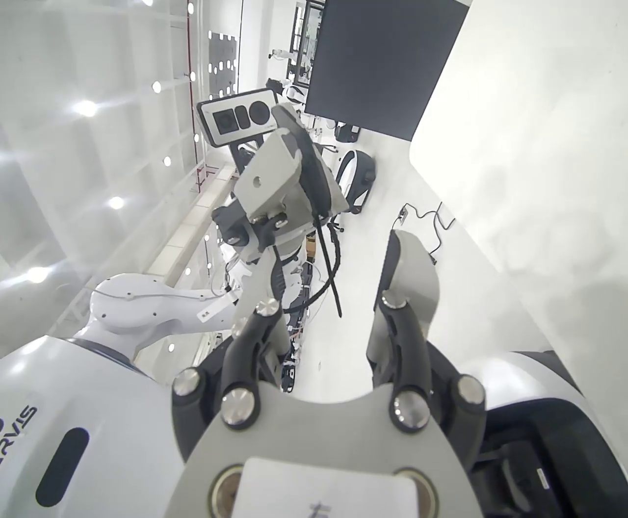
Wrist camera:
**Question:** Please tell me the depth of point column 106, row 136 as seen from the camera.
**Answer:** 308.2 cm

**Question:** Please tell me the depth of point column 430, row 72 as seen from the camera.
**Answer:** 127.7 cm

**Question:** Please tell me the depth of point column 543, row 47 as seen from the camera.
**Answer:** 22.6 cm

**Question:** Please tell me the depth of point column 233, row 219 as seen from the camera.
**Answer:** 13.9 cm

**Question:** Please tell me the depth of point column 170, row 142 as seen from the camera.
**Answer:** 444.1 cm

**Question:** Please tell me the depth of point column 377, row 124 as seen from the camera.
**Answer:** 140.0 cm

